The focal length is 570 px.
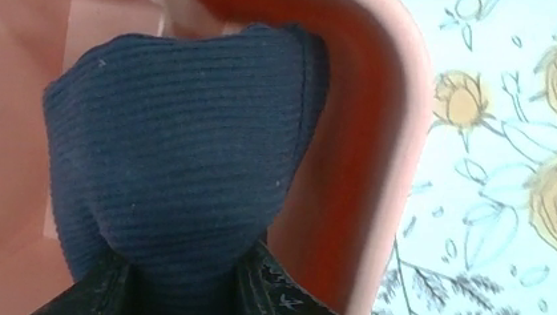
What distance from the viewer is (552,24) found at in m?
0.19

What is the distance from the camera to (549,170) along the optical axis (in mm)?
200

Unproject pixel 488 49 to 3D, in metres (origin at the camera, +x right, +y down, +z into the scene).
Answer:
(0.066, -0.034, 0.194)

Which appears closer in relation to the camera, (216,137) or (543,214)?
(216,137)

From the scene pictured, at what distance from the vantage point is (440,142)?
202 millimetres

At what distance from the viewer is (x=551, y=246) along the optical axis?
8.08 inches

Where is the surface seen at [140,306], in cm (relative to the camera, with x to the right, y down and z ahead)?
(-2.8, 3.0, 11.1)

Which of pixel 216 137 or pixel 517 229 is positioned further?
pixel 517 229

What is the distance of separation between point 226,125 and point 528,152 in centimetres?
12.3

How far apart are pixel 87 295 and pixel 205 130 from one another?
0.133 ft

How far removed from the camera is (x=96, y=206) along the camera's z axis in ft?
0.38

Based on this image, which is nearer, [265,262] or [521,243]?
[265,262]

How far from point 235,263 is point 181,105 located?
35 millimetres

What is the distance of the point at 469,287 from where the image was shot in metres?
0.21

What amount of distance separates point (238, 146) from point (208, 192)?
11 mm

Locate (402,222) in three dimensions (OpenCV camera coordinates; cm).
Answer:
(4.3, 2.3, 20.9)

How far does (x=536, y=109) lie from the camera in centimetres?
19.7

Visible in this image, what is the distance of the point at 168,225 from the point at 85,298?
0.03m

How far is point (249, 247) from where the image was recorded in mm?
124

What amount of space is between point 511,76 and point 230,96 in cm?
11.4

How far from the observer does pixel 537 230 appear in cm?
20.5
